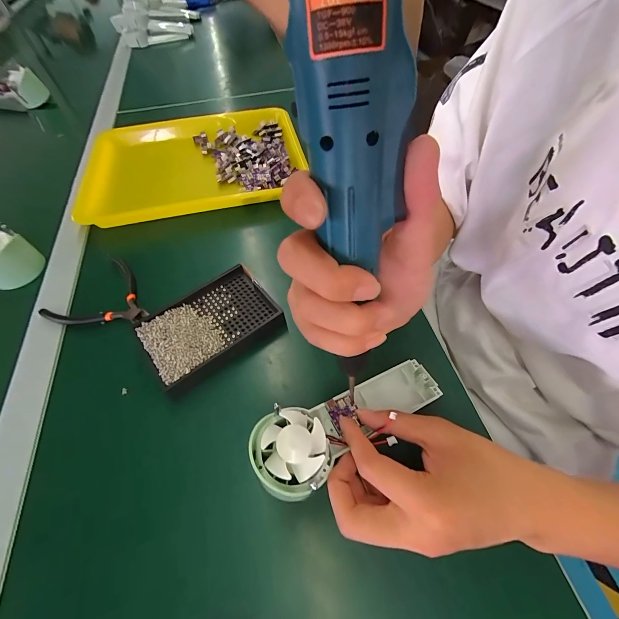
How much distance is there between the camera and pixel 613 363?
0.748 ft

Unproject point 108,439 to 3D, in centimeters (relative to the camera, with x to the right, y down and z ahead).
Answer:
(-19.0, 12.3, 27.9)

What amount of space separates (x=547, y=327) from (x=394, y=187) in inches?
8.97

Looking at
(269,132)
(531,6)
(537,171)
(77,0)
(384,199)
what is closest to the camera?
(384,199)

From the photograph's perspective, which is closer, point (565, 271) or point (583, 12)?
point (583, 12)

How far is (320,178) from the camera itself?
0.418ft

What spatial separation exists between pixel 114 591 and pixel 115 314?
0.244 metres

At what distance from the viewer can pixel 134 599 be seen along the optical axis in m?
0.214

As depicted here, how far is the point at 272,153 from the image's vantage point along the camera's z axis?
1.590 feet

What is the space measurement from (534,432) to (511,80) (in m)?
0.343

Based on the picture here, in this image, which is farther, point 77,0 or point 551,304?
point 77,0

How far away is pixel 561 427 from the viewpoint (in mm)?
322

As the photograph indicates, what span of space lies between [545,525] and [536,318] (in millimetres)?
165

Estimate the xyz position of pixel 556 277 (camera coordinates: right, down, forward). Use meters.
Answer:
(0.207, -0.027, 0.248)

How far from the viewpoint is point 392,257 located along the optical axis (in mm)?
158

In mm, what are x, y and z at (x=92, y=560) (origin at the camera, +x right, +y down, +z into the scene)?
(-167, 193, 227)

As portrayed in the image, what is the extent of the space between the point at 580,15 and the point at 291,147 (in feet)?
1.158

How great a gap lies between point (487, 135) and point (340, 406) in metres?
0.272

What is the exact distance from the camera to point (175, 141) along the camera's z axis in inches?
20.40

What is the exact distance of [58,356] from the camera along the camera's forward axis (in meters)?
0.314

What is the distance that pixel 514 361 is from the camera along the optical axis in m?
0.340

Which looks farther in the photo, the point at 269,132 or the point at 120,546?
the point at 269,132

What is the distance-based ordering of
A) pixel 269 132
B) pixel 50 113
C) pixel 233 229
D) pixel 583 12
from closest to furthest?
pixel 583 12, pixel 233 229, pixel 269 132, pixel 50 113
